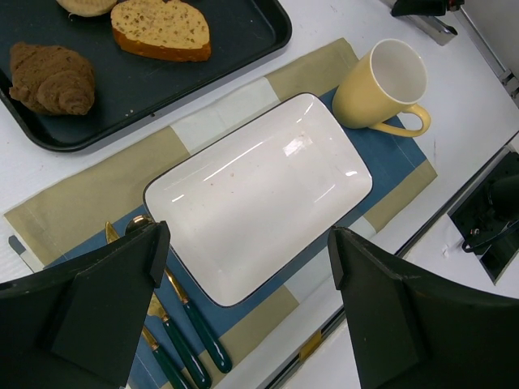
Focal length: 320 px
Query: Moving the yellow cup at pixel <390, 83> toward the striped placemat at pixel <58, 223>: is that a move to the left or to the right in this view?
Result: left
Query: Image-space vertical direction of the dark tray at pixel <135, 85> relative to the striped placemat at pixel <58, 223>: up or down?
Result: up
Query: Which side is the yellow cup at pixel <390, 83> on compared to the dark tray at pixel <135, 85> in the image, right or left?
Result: right
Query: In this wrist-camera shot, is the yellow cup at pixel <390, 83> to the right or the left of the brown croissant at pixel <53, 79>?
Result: right
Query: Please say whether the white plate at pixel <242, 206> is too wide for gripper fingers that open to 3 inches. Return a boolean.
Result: true
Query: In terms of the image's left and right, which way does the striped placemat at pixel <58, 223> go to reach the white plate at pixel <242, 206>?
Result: right
